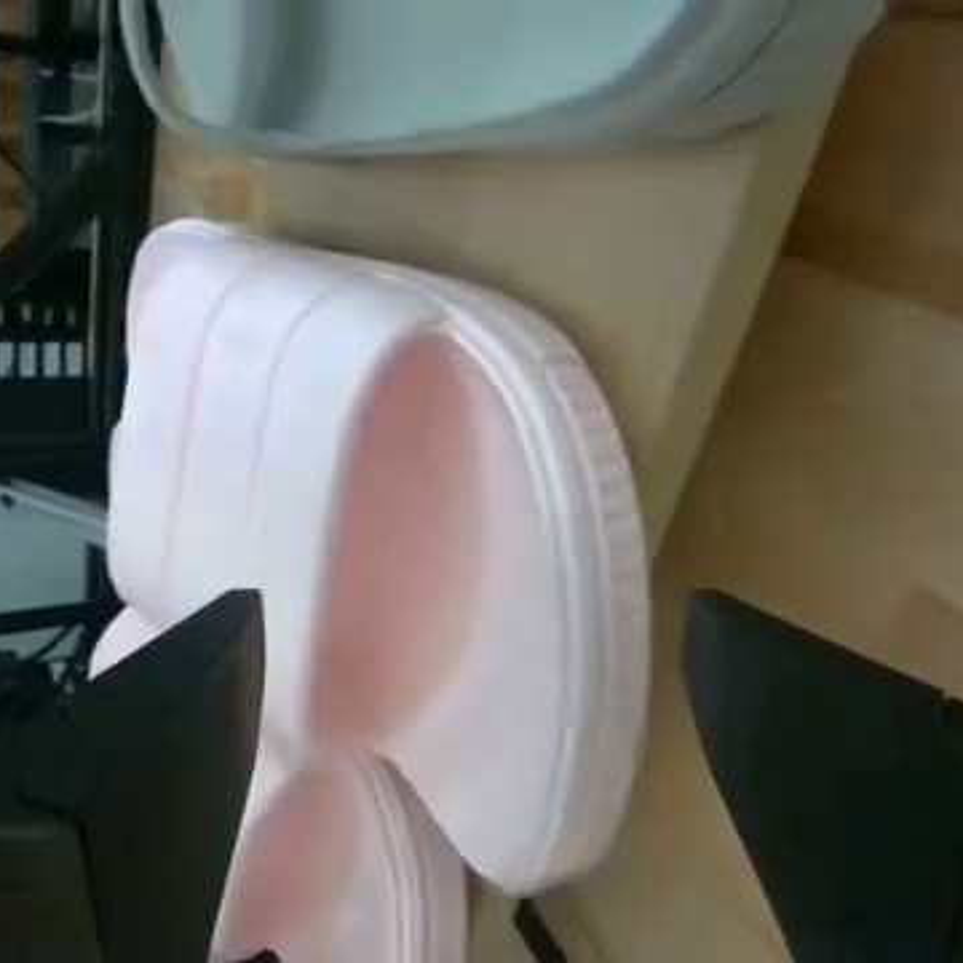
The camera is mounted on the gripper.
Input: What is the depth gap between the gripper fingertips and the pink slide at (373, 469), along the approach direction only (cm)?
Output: 5.6
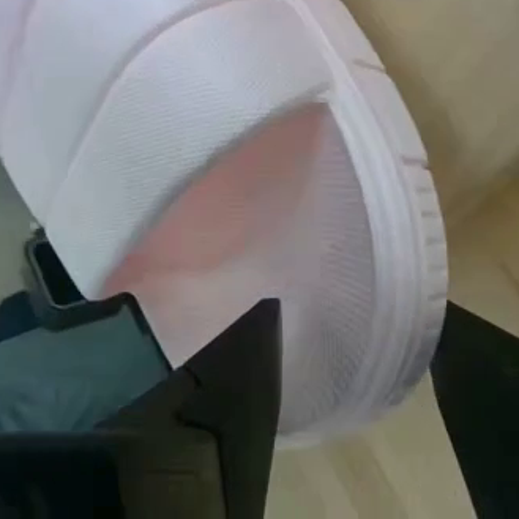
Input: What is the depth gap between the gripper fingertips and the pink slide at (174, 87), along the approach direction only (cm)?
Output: 0.8
